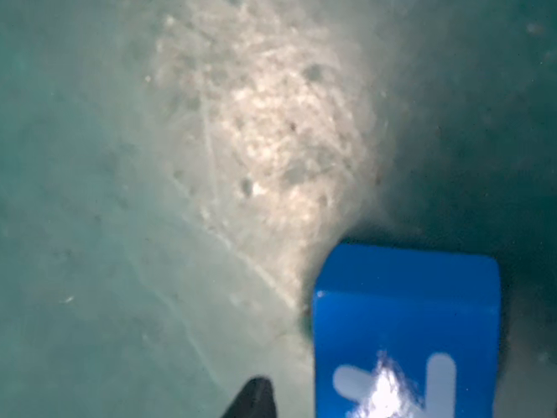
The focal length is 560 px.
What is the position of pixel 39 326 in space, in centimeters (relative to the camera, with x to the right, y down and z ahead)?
(-4.8, 2.1, 14.0)

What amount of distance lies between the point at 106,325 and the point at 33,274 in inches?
0.70

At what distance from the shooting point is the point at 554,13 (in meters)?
0.078

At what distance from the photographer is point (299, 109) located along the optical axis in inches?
3.93

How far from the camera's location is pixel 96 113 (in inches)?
4.52

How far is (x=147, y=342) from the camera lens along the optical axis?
132 millimetres

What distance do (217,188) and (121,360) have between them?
45 millimetres

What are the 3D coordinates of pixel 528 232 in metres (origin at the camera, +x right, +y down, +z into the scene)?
(0.043, 0.004, 0.094)

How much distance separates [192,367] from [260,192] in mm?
40

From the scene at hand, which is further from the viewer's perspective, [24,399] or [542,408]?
[24,399]

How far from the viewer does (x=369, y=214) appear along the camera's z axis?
103 millimetres

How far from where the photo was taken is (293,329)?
0.118 meters

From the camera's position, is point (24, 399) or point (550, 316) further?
point (24, 399)

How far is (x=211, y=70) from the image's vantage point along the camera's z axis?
103 mm

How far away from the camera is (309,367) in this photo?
0.394 feet

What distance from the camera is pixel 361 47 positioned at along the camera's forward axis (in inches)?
3.61

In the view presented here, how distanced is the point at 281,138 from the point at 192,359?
5.0 cm

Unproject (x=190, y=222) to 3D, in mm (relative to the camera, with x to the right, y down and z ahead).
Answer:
(-16, 1, 117)

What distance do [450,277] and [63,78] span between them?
0.079 m
